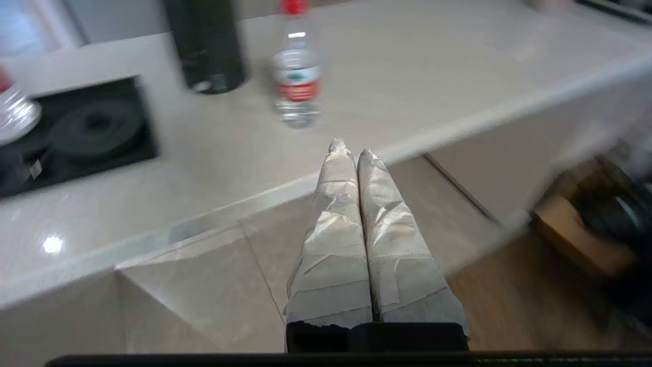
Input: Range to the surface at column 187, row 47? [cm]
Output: 54.3 centimeters.
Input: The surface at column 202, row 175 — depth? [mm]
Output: 471 millimeters.
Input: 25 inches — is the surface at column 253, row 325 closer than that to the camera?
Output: No.
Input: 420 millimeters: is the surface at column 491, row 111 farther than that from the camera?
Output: Yes.
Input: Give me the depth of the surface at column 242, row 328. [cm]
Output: 113.2 centimeters.
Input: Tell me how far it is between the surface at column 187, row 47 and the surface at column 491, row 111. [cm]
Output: 55.5 centimeters.
